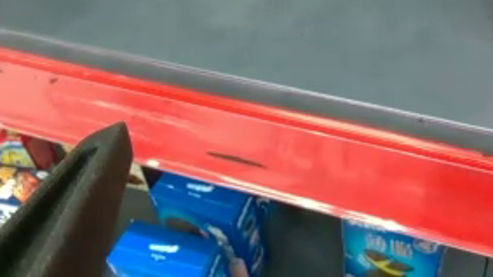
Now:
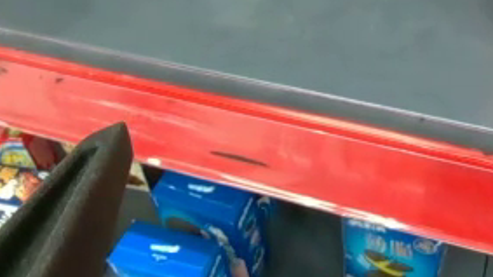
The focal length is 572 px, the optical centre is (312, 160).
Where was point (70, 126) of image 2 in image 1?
[66, 127]
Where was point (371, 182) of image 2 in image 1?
[370, 183]
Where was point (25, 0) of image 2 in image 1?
out of view
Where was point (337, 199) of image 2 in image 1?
[335, 201]
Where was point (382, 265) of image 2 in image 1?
[382, 265]
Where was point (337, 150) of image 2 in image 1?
[335, 151]
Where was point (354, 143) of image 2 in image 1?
[352, 144]
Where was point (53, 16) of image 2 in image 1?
[48, 15]
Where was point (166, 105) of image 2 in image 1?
[162, 105]
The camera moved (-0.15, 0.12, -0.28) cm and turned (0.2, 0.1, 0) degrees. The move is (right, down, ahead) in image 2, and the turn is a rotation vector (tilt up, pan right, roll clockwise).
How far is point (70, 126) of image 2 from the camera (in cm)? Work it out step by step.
Match in image 1: (66, 127)
Lens distortion: small
With the camera's turn undone = (66, 127) rotated by (-0.2, -0.1, 0) degrees = (65, 129)
Disparity in x = 65 - 70 = -5 px, too small to triangulate
Estimated depth ≈ 28.1 cm
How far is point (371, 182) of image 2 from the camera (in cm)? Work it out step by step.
Match in image 1: (370, 183)
Lens distortion: small
With the camera's turn undone = (370, 183) rotated by (-0.2, -0.1, 0) degrees = (369, 185)
Disparity in y = 185 - 182 = 3 px, too small to triangulate
Estimated depth ≈ 23.8 cm
